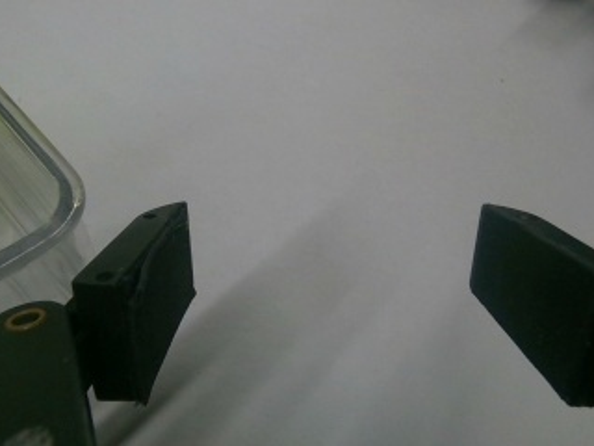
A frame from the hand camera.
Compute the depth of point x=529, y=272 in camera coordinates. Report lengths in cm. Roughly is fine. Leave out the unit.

8

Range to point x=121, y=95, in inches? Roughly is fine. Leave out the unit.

7

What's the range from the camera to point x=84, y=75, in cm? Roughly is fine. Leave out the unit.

17

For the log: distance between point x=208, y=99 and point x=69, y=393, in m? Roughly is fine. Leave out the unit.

0.15

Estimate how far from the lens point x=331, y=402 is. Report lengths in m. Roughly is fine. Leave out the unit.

0.13

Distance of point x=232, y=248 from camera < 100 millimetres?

Nope

